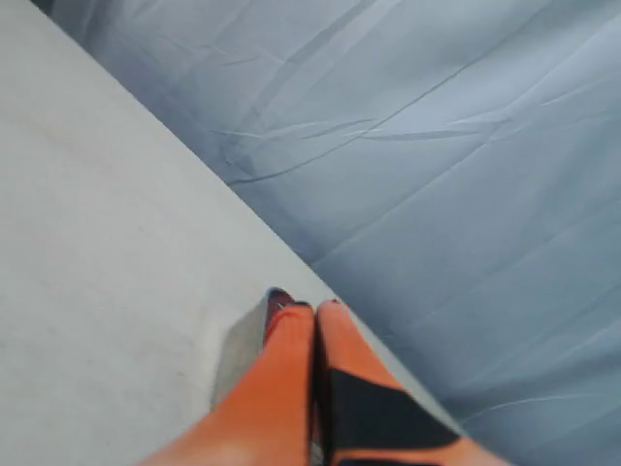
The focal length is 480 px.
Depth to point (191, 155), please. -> About 66 cm.
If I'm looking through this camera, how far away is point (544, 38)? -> About 69 cm.
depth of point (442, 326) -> About 94 cm.
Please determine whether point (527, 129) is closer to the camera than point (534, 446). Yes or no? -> Yes.
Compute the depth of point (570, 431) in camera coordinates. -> About 109 cm.
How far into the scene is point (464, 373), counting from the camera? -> About 100 cm.
